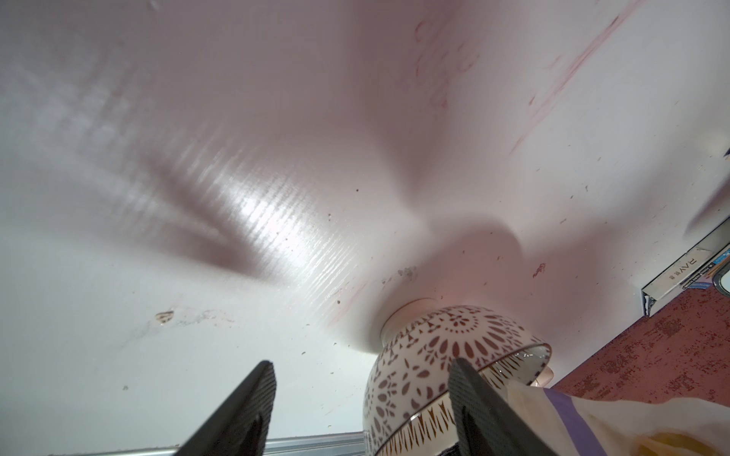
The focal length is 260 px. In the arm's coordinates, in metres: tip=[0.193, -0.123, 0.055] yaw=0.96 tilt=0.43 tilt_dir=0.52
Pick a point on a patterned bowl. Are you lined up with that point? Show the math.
Patterned bowl: at (404, 380)
Spot straight below the gripper: (328, 280)
Error right in the picture ≈ 0.021 m
Error up in the picture ≈ -0.024 m
Picture right, in the arm's axes = (cos(yaw), sin(yaw)) = (cos(0.96), sin(0.96)) = (0.574, 0.819)
Picture up, in the arm's axes = (-sin(yaw), cos(yaw)) = (-0.819, 0.574)
Move = error right × picture right + error up × picture up = 0.021 × (0.574, 0.819) + (-0.024) × (-0.819, 0.574) = (0.032, 0.003) m
Goal = tip + move = (0.193, -0.123) + (0.032, 0.003) = (0.225, -0.120) m
Distance to move = √(0.032² + 0.003²) = 0.032 m
Lined up (within 0.02 m)? 0.032 ≥ 0.02, so no
